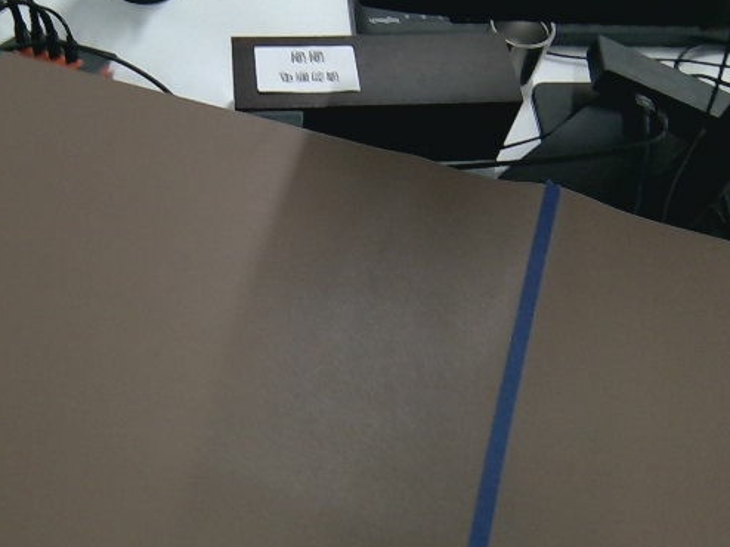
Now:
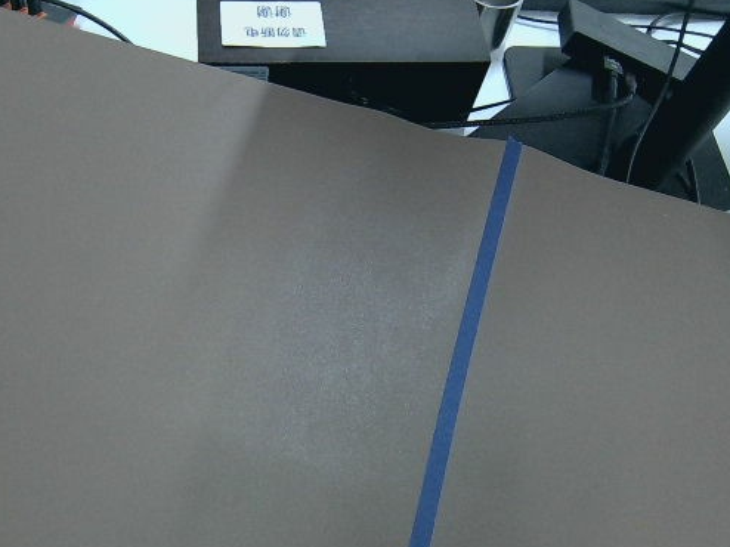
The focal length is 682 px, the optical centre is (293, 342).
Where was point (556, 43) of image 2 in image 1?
[584, 79]
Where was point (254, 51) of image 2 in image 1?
[290, 96]
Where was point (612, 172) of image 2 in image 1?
[647, 210]
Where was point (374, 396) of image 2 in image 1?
[421, 443]
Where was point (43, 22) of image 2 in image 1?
[82, 75]
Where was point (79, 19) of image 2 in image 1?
[114, 67]
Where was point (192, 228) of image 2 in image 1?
[236, 275]
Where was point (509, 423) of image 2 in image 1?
[557, 469]
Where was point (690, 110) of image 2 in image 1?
[726, 148]
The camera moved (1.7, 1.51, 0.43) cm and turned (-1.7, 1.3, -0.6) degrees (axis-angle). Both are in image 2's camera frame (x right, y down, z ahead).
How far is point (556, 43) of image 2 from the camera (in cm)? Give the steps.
Match in image 1: (584, 79)
Lens distortion: small
Corrected for the turn = (584, 79) rotated by (1.7, -1.3, 0.6) degrees = (572, 61)
Shift in y = 61 − 43 = 18 px
Pixels from centre = 61 − 342 = -281 px
Depth = (focal length × move down − pixels from centre × move ahead) ÷ shift = (682 × 1.51 − (-281) × 0.43) ÷ 18 = (1029.82 − (-120.83)) ÷ 18 = 1150.65 ÷ 18 = 63.9 cm
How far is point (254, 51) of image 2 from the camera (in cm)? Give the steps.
Match in image 1: (290, 96)
Lens distortion: small
Corrected for the turn = (290, 96) rotated by (1.7, -1.3, 0.6) degrees = (277, 73)
Shift in x = 277 − 254 = 23 px
Pixels from centre = 277 − 293 = -16 px
Depth = (focal length × move right − pixels from centre × move ahead) ÷ shift = (682 × 1.7 − (-16) × 0.43) ÷ 23 = (1159.4 − (-6.88)) ÷ 23 = 1166.28 ÷ 23 = 50.7 cm
